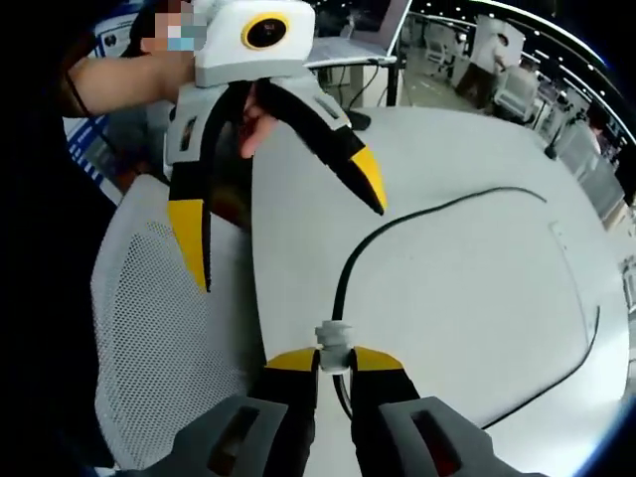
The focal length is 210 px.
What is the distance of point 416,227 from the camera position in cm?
27.1

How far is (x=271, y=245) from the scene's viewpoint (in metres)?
0.270

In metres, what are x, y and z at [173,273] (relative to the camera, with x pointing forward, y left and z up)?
(0.188, 0.170, -0.030)

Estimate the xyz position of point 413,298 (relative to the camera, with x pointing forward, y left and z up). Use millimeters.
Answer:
(224, -102, -60)

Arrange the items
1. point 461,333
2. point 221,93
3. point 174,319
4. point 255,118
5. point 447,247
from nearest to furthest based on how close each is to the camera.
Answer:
point 221,93, point 255,118, point 174,319, point 461,333, point 447,247

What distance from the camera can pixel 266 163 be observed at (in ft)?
1.171

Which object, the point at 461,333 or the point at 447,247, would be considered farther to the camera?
the point at 447,247

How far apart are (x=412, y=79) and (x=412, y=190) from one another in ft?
12.455

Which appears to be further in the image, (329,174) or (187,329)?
(329,174)

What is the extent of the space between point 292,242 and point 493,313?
0.940 ft

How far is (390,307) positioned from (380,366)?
15.0cm

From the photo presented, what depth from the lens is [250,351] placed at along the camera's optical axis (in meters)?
0.227

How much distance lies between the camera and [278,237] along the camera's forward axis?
276 mm

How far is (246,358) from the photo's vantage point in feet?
0.716

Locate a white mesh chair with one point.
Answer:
(170,329)

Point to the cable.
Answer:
(437,206)

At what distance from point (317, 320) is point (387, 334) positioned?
78 millimetres

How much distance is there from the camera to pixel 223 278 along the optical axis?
0.250m

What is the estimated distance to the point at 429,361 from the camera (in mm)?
187
